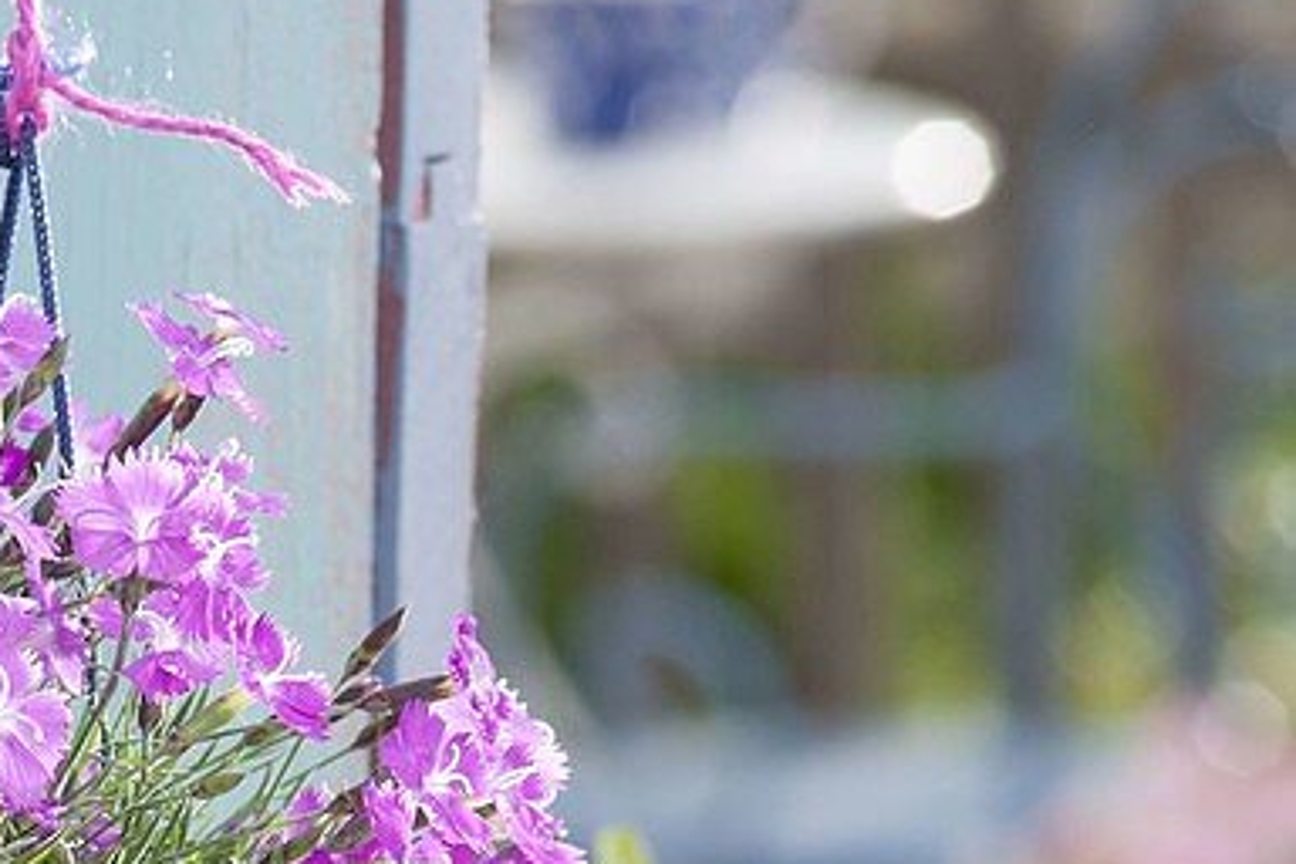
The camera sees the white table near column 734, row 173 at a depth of 3.48 metres.
